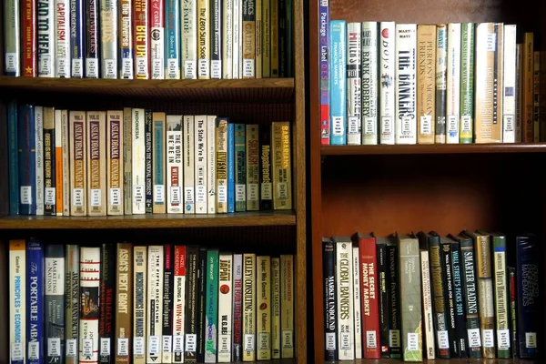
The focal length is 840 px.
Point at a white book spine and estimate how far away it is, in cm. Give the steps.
Location: (387, 83)
Edges: (386, 143), (387, 22)
Size in the image = √((387 - 386)² + (143 - 22)²) = 121 px
Physical size ≈ 23.3 cm
Distance = focal length · physical size / size in the image = 840 · 23.3 / 121 = 161.8 cm
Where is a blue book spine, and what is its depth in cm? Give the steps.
Location: (529, 294)
Edges: (528, 235), (530, 358)
Size in the image = √((530 - 528)² + (358 - 235)²) = 123 px
Physical size ≈ 24.1 cm
Distance = focal length · physical size / size in the image = 840 · 24.1 / 123 = 164.6 cm
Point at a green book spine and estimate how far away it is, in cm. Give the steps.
Location: (500, 295)
Edges: (498, 234), (503, 358)
Size in the image = √((503 - 498)² + (358 - 234)²) = 124 px
Physical size ≈ 24.3 cm
Distance = focal length · physical size / size in the image = 840 · 24.3 / 124 = 164.6 cm
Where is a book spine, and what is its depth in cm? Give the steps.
Location: (338, 82)
Edges: (338, 20), (338, 145)
Size in the image = 145 - 20 = 125 px
Physical size ≈ 23.9 cm
Distance = focal length · physical size / size in the image = 840 · 23.9 / 125 = 160.6 cm
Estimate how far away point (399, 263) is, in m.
1.65
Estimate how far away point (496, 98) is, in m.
1.63
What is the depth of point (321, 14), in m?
1.60
